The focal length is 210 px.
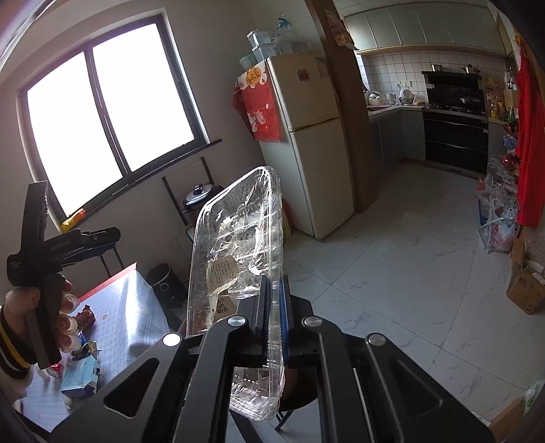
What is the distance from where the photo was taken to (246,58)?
113.7 centimetres

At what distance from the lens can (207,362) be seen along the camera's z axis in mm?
54

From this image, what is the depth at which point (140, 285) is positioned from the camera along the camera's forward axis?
580mm

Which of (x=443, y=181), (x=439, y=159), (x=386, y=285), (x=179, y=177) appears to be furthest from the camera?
(x=439, y=159)

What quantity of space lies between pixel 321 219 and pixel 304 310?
1.532 metres

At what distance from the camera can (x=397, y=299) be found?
3.313 feet

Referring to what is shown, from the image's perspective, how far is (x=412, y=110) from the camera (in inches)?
75.19

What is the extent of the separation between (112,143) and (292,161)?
140.1cm

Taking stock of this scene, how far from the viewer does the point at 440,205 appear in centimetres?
150.5

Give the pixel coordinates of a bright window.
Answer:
[102,119]

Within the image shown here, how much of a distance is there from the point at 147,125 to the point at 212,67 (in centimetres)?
70.6

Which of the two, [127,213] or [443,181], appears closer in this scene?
[127,213]

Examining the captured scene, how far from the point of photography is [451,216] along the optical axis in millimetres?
1346

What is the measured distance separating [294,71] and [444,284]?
1.620 meters

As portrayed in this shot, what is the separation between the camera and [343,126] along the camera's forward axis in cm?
142.7

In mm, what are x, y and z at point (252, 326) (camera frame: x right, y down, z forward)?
(-8, 41, 79)

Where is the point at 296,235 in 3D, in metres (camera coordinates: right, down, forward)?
(0.216, 0.080, 1.805)
